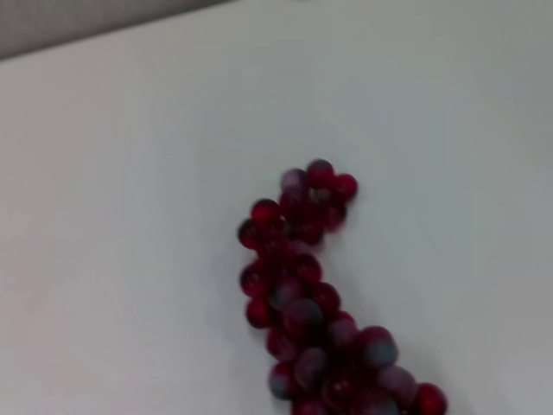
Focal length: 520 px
What's the length of the vector from the spot at (496, 110) to the grape at (311, 295)? Roughly is fine. Answer: Approximately 188mm.
What's the length of the vector from the spot at (142, 92) to the spot at (286, 206)? Roughly is fine. Answer: Approximately 168mm.
What's the length of the vector from the spot at (265, 155) to the spot at (129, 139)? Roughly is fine. Answer: Approximately 100mm.
What's the length of the vector from the spot at (392, 314) to the spot at (20, 396)? Roughly is fine. Answer: Approximately 202mm.
checking depth order, the spot at (286, 206) or the spot at (265, 155) nearer the camera? Answer: The spot at (286, 206).
Which sits closer to the camera, the spot at (142, 92) or the spot at (392, 314), in this frame? Answer: The spot at (392, 314).
Does the gap between the lens and the grape at (311, 295) exceed 200mm? Answer: Yes.
How far off is the spot at (129, 139) from whoever took this picture? Roughly is fine. Answer: Approximately 372mm.
